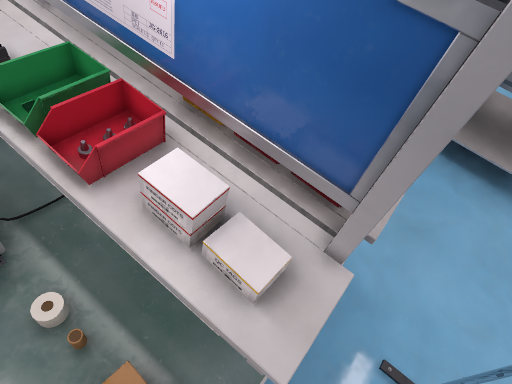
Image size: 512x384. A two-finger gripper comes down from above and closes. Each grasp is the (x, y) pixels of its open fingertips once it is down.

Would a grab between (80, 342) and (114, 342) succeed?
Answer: No

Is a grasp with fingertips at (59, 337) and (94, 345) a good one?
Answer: Yes

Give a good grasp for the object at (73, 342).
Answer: [[67, 349], [89, 331]]

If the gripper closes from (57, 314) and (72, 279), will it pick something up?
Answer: No

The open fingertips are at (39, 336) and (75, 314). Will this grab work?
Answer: No

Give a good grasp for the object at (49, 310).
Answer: [[32, 325], [69, 297]]

